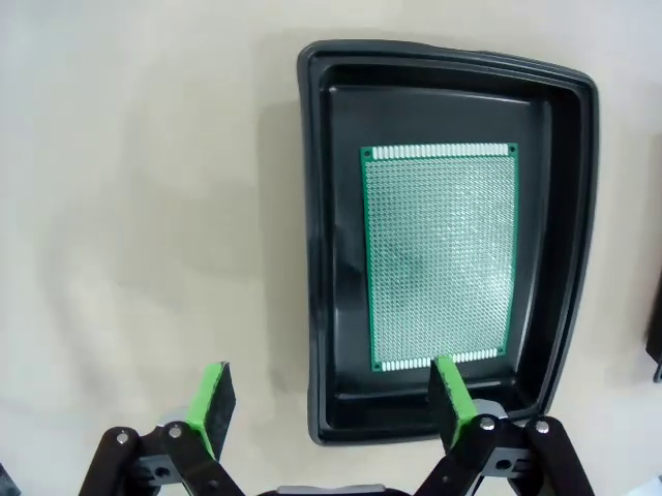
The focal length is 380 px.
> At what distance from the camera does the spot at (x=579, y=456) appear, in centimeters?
About 23.9 cm.
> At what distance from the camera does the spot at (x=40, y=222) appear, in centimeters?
About 17.2 cm.
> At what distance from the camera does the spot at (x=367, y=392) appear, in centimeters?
About 20.3 cm.
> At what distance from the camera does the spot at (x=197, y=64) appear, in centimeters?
About 15.4 cm.
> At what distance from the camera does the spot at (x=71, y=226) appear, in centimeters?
About 17.4 cm.
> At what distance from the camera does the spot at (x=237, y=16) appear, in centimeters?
About 14.7 cm.
